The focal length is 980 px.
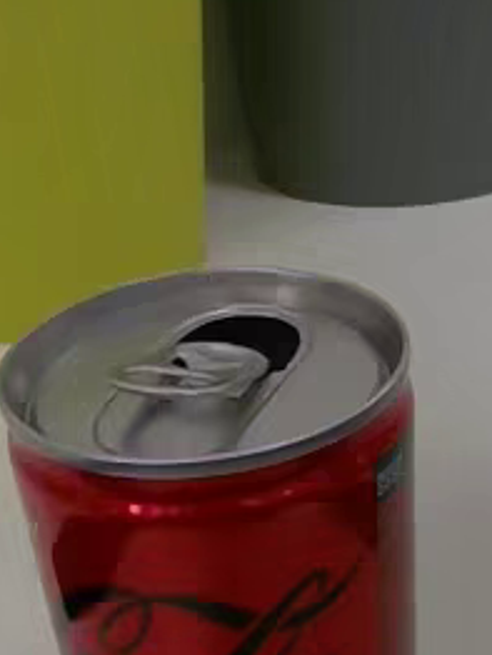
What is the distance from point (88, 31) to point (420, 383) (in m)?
0.164

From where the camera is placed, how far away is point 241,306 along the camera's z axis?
0.476 ft

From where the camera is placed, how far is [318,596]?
11.5 centimetres

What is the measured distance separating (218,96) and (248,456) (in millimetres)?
453

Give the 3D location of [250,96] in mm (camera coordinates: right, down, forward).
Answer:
(3, -117, 503)

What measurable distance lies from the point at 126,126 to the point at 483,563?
8.30 inches

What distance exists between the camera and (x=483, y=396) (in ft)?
1.019

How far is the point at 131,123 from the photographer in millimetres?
366

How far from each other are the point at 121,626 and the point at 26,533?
0.532 ft

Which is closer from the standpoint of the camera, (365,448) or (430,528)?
(365,448)

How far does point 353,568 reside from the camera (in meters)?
0.117

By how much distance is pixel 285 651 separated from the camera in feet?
0.384

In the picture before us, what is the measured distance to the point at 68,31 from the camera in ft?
1.109

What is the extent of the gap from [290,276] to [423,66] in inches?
12.89

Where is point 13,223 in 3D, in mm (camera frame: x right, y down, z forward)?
(-83, -37, 362)

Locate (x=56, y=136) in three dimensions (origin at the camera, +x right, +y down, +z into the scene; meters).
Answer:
(-0.066, -0.067, 0.352)

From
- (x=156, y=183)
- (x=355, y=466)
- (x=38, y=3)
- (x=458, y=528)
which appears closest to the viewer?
(x=355, y=466)

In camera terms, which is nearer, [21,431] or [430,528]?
[21,431]

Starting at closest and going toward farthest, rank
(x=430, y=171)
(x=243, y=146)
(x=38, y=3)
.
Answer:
(x=38, y=3) < (x=430, y=171) < (x=243, y=146)

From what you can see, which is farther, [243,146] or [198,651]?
[243,146]

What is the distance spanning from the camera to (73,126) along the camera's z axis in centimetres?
35.3

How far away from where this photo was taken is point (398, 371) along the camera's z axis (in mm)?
121
